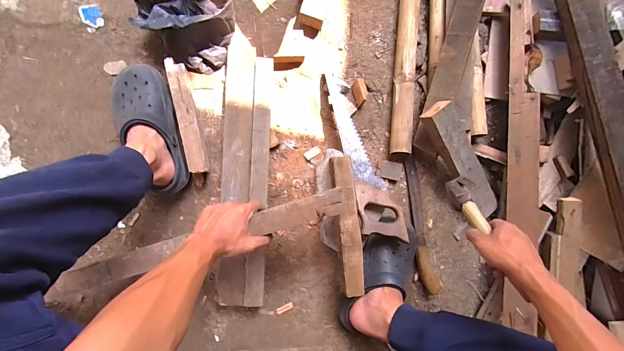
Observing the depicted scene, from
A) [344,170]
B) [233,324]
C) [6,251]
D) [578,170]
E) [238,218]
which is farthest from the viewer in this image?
[578,170]

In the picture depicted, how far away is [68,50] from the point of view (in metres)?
0.649

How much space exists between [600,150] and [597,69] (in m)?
0.176

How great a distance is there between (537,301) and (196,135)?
2.053 ft

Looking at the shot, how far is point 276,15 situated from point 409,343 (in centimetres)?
74.8

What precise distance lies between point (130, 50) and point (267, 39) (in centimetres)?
31.0

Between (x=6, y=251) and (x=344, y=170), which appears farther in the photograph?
(x=344, y=170)

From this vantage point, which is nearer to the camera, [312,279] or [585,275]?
[312,279]

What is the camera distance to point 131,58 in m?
0.666

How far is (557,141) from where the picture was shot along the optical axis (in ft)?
2.511

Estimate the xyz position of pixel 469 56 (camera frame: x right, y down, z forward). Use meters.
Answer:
(0.364, -0.273, 0.691)

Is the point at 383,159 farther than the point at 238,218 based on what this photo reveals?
Yes

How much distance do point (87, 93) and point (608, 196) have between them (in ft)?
3.823

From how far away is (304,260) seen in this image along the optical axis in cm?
69.6

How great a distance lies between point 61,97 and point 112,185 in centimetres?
41.2

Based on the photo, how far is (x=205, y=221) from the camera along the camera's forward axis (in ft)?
1.604

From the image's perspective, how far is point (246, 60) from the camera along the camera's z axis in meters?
0.653

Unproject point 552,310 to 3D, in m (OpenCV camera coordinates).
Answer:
(0.287, 0.162, 0.359)

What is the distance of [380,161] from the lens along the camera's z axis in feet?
2.420

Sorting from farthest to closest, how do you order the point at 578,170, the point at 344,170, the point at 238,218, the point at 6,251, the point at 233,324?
1. the point at 578,170
2. the point at 233,324
3. the point at 344,170
4. the point at 238,218
5. the point at 6,251

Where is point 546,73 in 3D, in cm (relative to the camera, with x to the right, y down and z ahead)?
(57.0, -24.8, 72.9)

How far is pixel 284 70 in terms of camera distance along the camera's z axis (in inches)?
27.96

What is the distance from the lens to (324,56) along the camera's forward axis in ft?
2.381
